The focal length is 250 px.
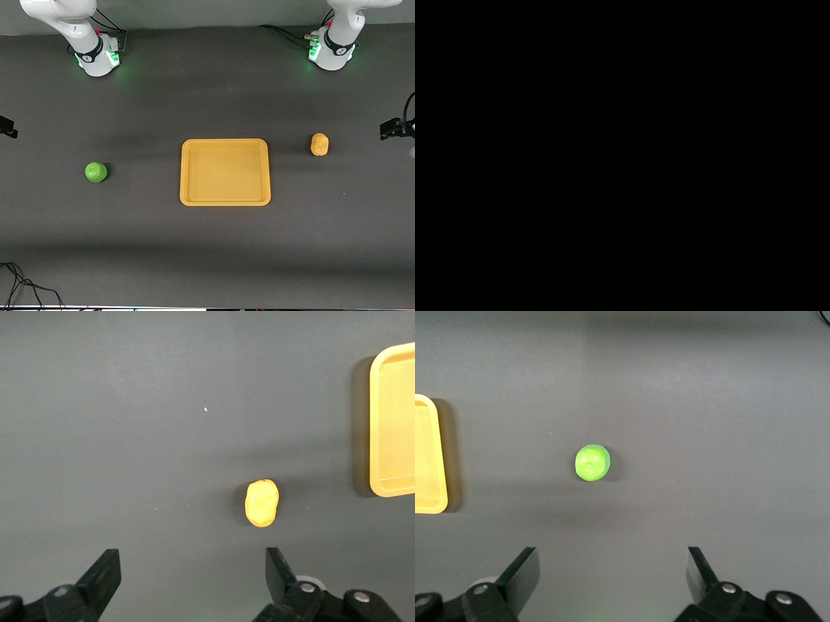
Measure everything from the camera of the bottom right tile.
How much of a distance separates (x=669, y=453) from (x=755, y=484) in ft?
0.69

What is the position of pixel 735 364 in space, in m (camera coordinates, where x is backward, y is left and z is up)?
(-0.509, -0.228, 0.211)

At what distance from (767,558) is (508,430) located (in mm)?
673

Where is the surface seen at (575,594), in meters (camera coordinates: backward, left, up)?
(-0.634, 0.125, -0.325)

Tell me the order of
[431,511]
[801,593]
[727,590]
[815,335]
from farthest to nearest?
1. [801,593]
2. [431,511]
3. [815,335]
4. [727,590]

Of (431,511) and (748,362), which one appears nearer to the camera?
(748,362)

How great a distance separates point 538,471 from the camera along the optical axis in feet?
1.87

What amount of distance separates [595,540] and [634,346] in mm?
442

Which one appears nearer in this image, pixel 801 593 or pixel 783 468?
pixel 783 468

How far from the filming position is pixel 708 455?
1.803 feet

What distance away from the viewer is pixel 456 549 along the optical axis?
619mm

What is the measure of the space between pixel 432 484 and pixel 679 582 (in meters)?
0.64

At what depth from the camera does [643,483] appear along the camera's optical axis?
56.8 cm

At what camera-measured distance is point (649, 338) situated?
1.653ft

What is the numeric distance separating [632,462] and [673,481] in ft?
0.33

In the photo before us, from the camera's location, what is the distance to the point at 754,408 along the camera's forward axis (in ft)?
1.72

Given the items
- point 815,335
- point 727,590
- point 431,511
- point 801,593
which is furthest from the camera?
point 801,593

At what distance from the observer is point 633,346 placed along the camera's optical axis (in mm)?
508

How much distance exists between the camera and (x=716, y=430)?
0.54m

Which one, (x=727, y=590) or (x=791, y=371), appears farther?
(x=791, y=371)

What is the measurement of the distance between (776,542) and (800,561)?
81 mm

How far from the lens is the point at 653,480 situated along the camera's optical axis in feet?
1.85

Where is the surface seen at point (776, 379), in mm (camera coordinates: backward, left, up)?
(-512, -314, 181)
